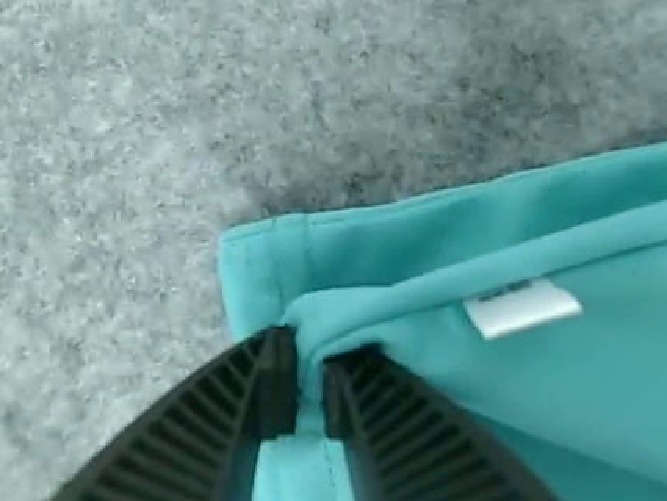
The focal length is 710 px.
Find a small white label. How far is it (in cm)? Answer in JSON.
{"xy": [522, 309], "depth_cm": 12.0}
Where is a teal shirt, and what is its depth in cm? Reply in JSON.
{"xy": [598, 368], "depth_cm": 12.7}
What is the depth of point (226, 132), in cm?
15.0
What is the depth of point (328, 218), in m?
0.14
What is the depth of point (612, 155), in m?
0.13
